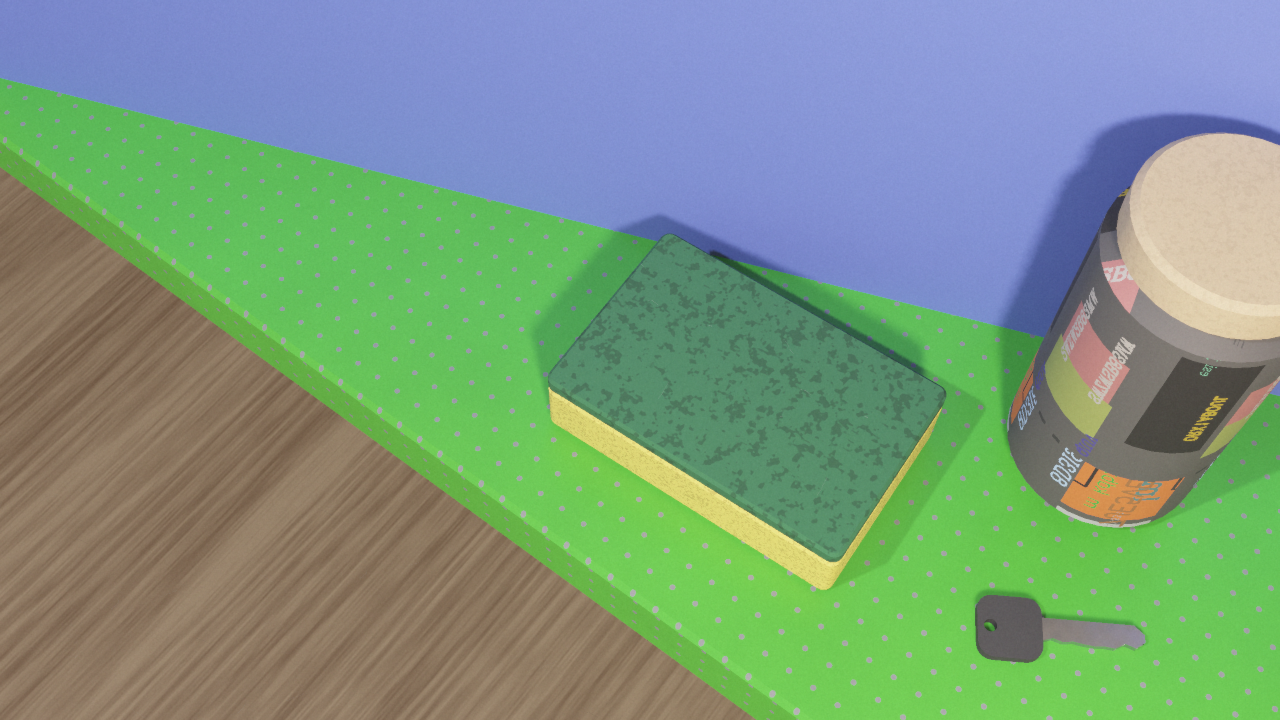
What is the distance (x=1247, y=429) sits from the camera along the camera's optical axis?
48.6 centimetres

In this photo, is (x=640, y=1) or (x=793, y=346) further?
(x=793, y=346)

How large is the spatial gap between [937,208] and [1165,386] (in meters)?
0.101

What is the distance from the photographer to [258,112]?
52.1cm

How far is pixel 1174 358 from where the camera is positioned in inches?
14.82

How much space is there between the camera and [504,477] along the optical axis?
47.2cm

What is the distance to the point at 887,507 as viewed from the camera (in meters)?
0.469

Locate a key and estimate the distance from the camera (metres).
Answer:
(1033, 630), 0.446 metres

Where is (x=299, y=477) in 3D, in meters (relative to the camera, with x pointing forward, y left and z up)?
(1.349, 0.312, -0.108)

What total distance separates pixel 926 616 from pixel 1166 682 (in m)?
0.073

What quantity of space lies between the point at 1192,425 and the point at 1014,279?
0.310 feet

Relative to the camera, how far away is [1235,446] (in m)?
0.482

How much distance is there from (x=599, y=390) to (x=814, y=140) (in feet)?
0.331

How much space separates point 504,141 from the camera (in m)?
0.494

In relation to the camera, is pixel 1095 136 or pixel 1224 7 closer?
pixel 1224 7

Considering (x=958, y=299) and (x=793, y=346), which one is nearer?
(x=793, y=346)

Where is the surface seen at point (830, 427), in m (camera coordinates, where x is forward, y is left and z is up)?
(0.450, -0.058, -0.021)

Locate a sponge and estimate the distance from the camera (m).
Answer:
[745, 407], 0.453 m

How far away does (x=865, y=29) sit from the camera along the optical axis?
1.324ft
